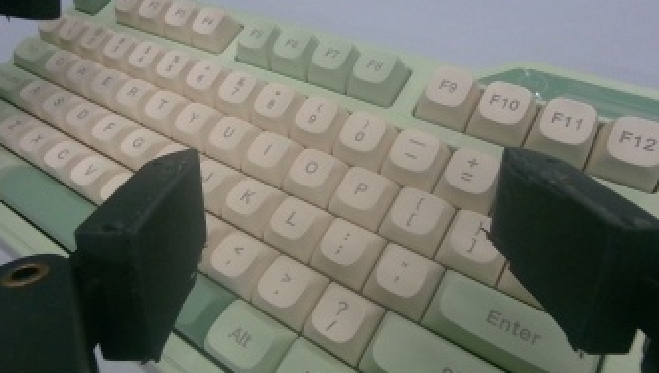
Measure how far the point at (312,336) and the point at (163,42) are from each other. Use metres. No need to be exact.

Roughly 0.16 m in a straight line.

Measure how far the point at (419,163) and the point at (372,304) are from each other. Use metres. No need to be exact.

Roughly 0.05 m in a straight line.

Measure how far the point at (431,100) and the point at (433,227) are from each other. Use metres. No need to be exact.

Roughly 0.05 m in a straight line.

